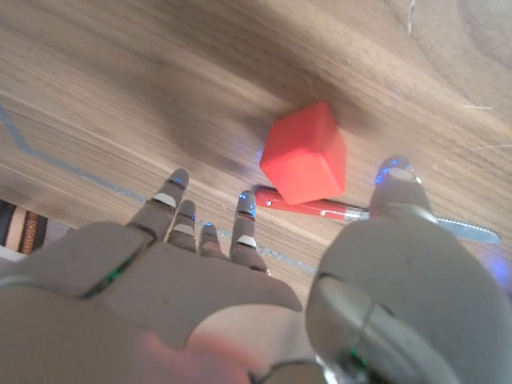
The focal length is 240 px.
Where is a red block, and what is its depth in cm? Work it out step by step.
Location: (302, 164)
Edge pixels: (285, 118), (322, 197)
Apparent span = √((322 - 285)² + (197 - 118)²) = 87 px
Actual span ≈ 5.2 cm
Depth = focal length × actual span / apparent span = 240 × 5.2 / 87 = 14.3 cm
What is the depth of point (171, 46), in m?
0.148
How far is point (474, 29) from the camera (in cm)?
10.6
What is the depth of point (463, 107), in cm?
13.1
